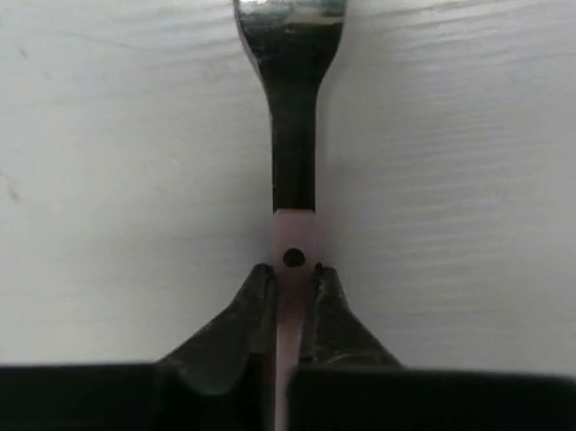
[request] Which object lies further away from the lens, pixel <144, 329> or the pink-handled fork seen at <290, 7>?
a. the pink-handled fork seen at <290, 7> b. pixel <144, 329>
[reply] b.
